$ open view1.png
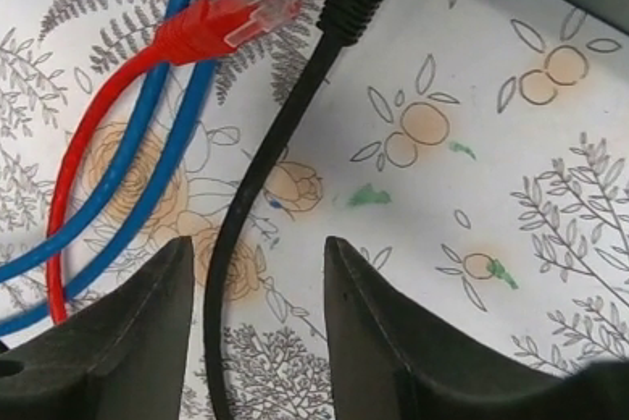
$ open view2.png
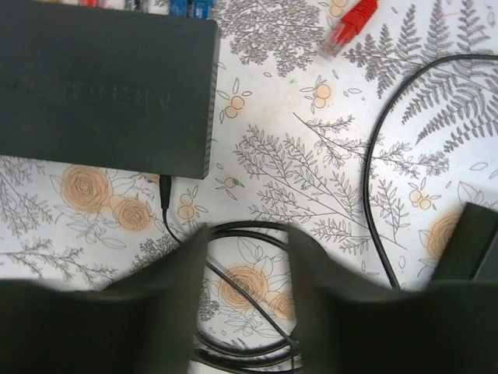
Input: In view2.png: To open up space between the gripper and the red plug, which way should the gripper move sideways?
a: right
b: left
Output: b
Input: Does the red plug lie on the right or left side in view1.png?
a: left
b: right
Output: a
